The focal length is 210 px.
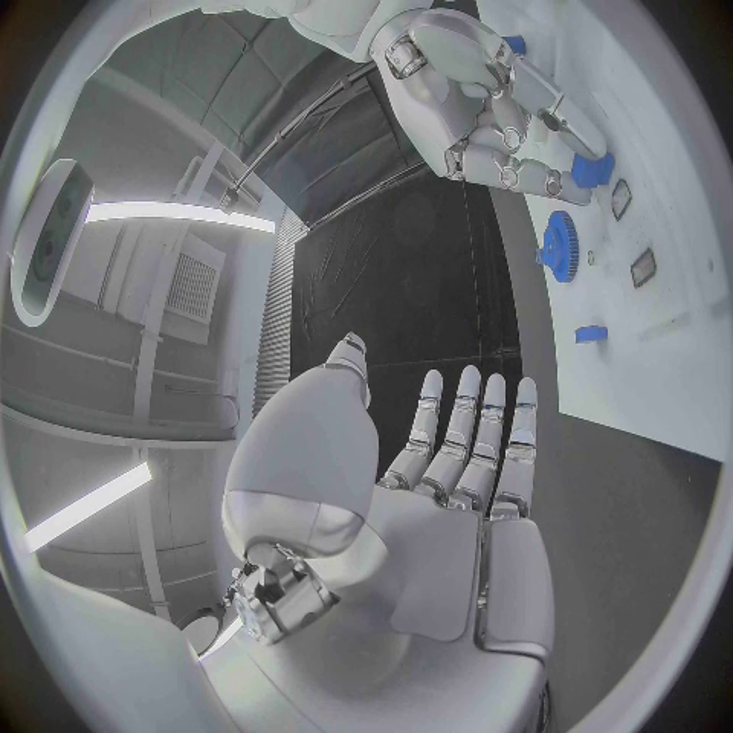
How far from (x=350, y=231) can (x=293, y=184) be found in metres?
0.48

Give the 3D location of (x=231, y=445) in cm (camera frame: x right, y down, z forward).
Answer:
(-138.2, 61.3, 176.0)

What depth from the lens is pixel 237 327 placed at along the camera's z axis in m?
2.00

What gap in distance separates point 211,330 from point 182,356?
40.0 centimetres

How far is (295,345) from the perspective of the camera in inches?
55.42

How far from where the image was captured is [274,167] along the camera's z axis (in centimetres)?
97.6

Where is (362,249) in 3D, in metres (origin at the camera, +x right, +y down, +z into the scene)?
(-0.038, -0.508, 1.047)

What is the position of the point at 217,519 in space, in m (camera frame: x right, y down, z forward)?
(-1.693, 1.352, 1.714)

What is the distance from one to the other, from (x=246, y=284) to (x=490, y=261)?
2.28 m

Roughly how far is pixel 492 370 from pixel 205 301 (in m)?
2.48

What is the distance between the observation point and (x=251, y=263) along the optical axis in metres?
1.99

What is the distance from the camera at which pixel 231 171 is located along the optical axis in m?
1.71

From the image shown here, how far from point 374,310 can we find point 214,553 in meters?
3.02

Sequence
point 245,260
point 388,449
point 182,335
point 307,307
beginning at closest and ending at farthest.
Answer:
point 388,449, point 307,307, point 182,335, point 245,260

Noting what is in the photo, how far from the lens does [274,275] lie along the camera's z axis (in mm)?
1727

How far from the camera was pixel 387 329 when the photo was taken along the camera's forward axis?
0.93m

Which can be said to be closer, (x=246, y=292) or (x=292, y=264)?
(x=292, y=264)

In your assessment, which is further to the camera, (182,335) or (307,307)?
(182,335)

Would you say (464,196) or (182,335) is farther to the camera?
(182,335)

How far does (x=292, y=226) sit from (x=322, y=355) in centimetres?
109.2

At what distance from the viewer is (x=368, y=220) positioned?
3.385 feet

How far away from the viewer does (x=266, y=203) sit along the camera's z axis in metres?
2.02

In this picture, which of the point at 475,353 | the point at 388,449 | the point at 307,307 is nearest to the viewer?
the point at 475,353
